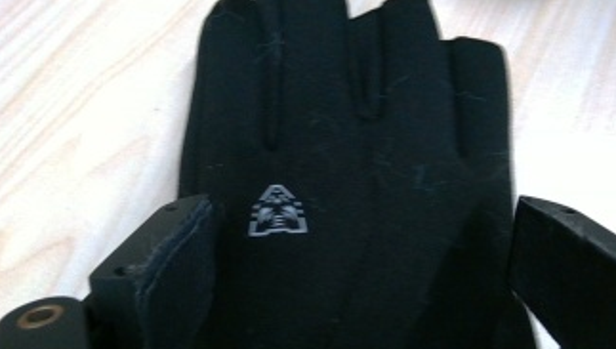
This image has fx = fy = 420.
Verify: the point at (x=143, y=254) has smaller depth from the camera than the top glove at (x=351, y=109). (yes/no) yes
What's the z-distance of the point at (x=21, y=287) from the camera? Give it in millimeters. About 133 millimeters from the camera.
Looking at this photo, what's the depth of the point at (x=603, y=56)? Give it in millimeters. About 156 millimeters from the camera.
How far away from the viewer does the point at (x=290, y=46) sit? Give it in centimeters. Somewhere near 14.8 centimeters.
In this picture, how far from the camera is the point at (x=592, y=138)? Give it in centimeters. It's 14.4 centimeters away.
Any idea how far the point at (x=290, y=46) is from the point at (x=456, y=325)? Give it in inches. ~4.1 inches
